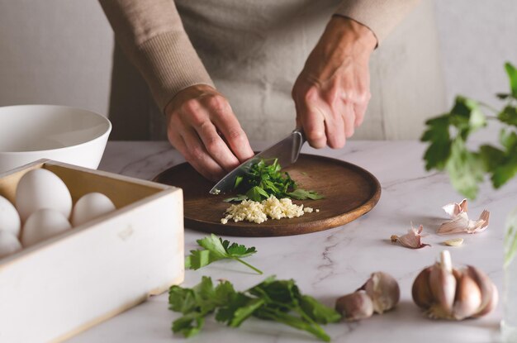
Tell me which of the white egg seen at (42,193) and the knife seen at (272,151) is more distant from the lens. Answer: The knife
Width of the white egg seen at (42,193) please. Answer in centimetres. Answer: Approx. 4.5 centimetres
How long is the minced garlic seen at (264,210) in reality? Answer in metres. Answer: Approx. 0.090 metres
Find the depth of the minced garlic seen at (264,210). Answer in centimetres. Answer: Approx. 109.5 centimetres
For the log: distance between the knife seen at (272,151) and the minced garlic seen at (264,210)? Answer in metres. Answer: Approx. 0.119 metres
